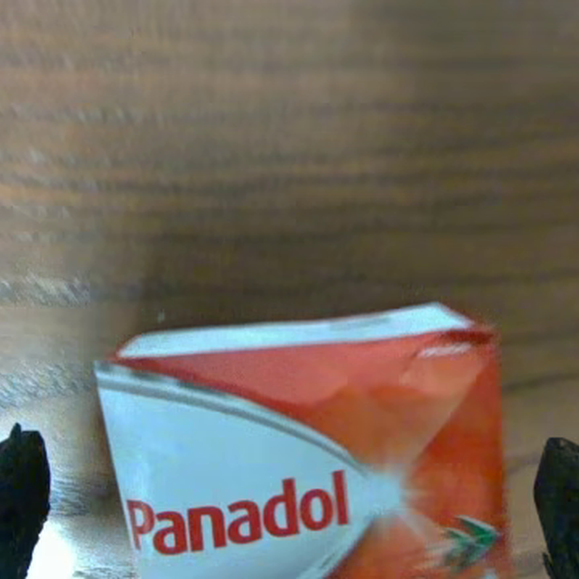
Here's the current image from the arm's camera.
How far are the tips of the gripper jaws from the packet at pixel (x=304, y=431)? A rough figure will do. roughly 18 mm
